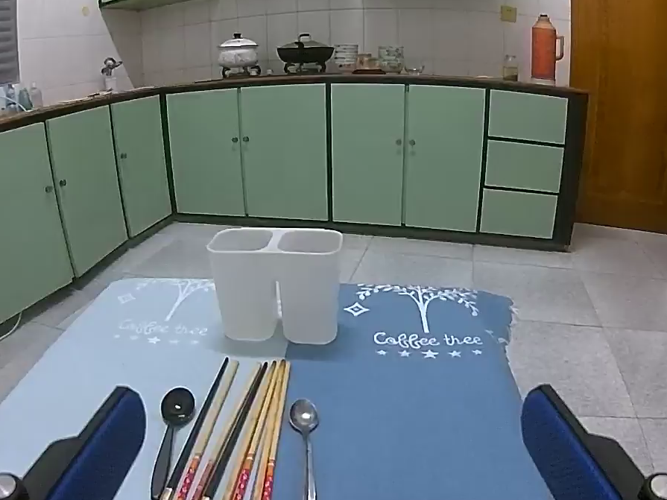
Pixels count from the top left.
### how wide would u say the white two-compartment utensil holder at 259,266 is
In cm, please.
Around 14.2 cm across.

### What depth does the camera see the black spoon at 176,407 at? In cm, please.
42.2 cm.

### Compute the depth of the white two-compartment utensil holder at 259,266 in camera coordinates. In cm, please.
The depth is 50.4 cm.

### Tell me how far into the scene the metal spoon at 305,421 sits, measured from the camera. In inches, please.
That's 16.4 in.

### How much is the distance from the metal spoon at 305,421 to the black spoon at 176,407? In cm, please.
Around 12.9 cm, point to point.

